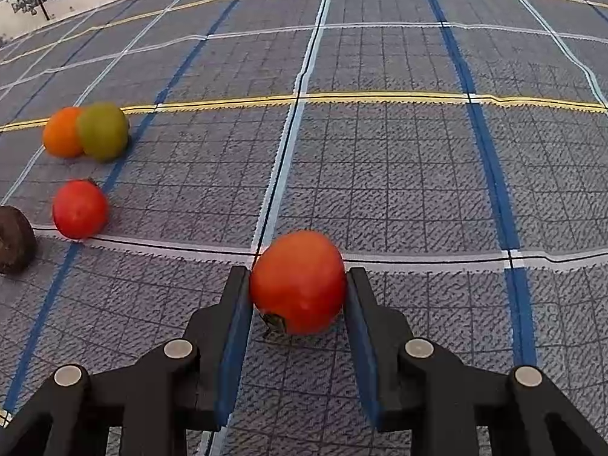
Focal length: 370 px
If you slide a sheet of paper up over the printed photo from its bottom edge, which of the red tomato @ (298, 282) or the green fruit @ (103, 131) gets hidden first? -> The red tomato
If you ran np.fliplr on the photo, which side would the dark fruit @ (8, 239) appear on, left or right? -> Right
To move the view from the red tomato @ (298, 282) over to the green fruit @ (103, 131), should the frame pan left or right? -> Left
If the dark fruit @ (8, 239) and the red tomato @ (298, 282) were packed in a box in reverse order from how the photo shows them, which side would the red tomato @ (298, 282) be on, right or left? -> Left
If this scene were split into depth-ordered layers for compositing, would the layer for the dark fruit @ (8, 239) sit below the layer for the red tomato @ (298, 282)? -> Yes
If the camera moved only as far as the red tomato @ (298, 282) is away, would it still fall short of the green fruit @ (103, 131)? -> Yes
